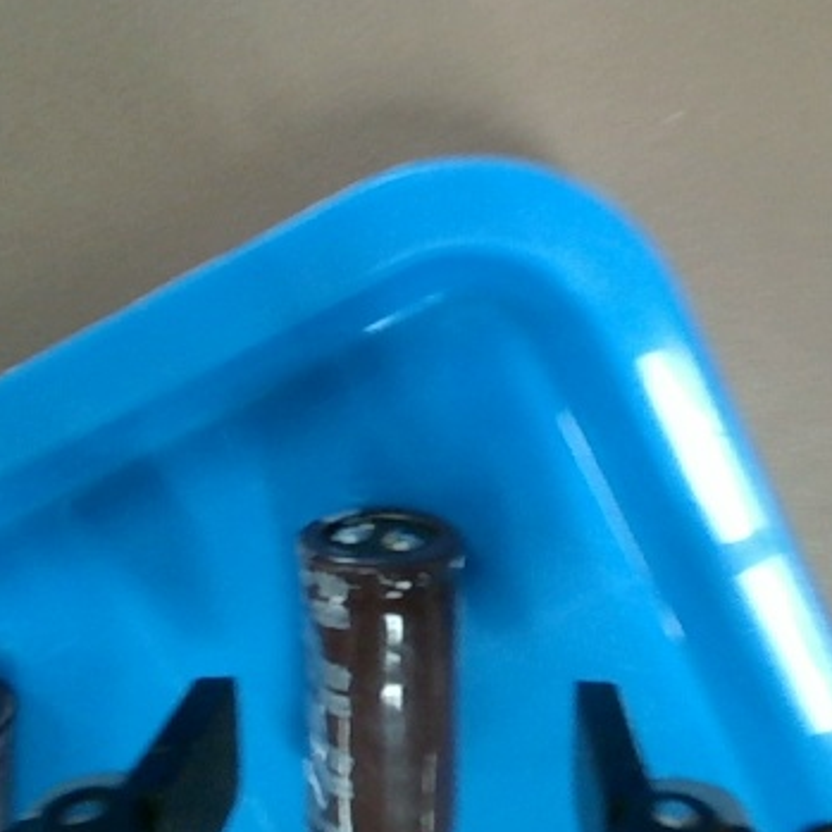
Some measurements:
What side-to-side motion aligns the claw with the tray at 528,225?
right 0.8 inches
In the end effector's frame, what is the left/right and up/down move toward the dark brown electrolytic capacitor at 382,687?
left 0.1 inches and up 0.5 inches
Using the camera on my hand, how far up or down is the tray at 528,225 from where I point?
up 3.6 inches
